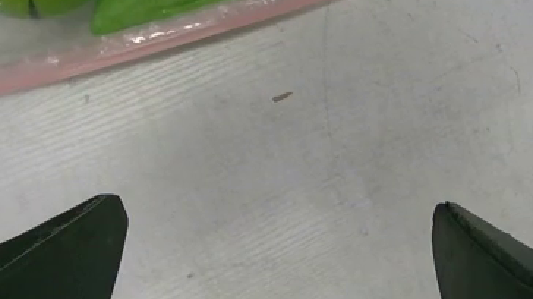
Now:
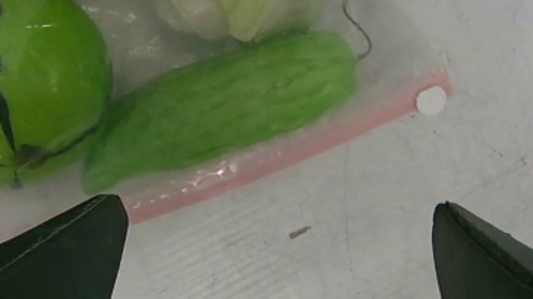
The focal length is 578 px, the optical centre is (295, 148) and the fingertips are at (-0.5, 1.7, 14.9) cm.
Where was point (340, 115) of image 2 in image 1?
out of view
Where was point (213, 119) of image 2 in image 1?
out of view
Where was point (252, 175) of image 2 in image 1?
[229, 25]
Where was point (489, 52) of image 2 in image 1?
out of view
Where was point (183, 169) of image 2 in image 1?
[171, 17]
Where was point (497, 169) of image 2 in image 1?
[471, 54]
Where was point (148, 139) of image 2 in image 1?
out of view
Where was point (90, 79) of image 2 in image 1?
out of view
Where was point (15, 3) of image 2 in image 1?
out of view
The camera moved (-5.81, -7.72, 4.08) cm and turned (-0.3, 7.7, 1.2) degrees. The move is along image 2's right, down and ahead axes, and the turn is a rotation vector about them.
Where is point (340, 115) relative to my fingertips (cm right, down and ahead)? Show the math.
Same point in image 1: out of view, so can't triangulate
Estimated depth: about 26.8 cm
Right of the camera = (x - centre x) * depth / focal length = (340 - 295) * 26.8 / 578 = 2.1 cm
Down from the camera = (y - centre y) * depth / focal length = (115 - 148) * 26.8 / 578 = -1.5 cm
Offset = (right, down, depth) - fingertips = (2.1, -1.5, 26.8) - (-0.5, 1.7, 14.9) = (2.6, -3.2, 11.9) cm
Would the fingertips close on that exact spot? no
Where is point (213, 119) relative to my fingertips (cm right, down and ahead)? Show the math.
Same point in image 1: out of view, so can't triangulate
Estimated depth: about 24.0 cm
Right of the camera = (x - centre x) * depth / focal length = (213 - 295) * 24.0 / 578 = -3.4 cm
Down from the camera = (y - centre y) * depth / focal length = (119 - 148) * 24.0 / 578 = -1.2 cm
Offset = (right, down, depth) - fingertips = (-3.4, -1.2, 24.0) - (-0.5, 1.7, 14.9) = (-2.9, -2.9, 9.1) cm
Would the fingertips close on that exact spot? no
